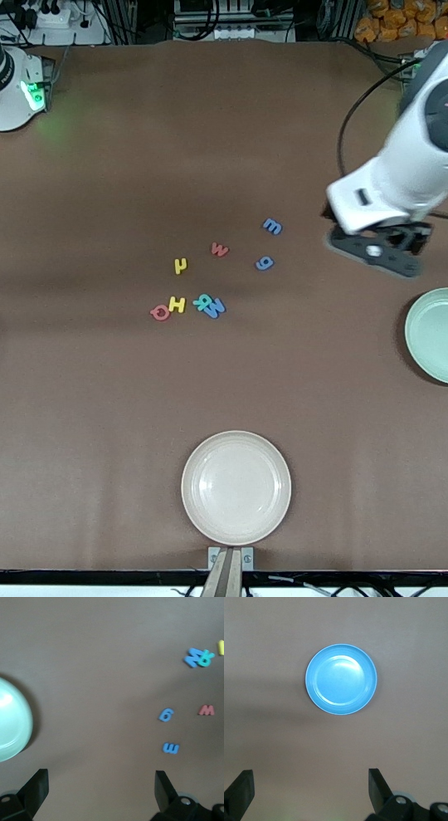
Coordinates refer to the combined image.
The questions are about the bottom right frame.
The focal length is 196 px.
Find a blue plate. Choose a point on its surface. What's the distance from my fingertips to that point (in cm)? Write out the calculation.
Where the fingertips would meet: at (311, 771), depth ≈ 16.4 cm
Blue plate: at (341, 678), depth ≈ 56.0 cm
Ahead = object depth - fingertip depth = 56.0 - 16.4 = 39.6 cm
Right of the fingertips ≈ 6.0 cm
Down from the fingertips ≈ -12.2 cm
Distance = √(ahead² + right² + down²) = √(39.6² + 6.0² + (-12.2)²) = 41.9 cm
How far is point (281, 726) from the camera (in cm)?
60.2
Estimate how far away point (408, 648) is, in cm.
53.7
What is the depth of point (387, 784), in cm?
61.9
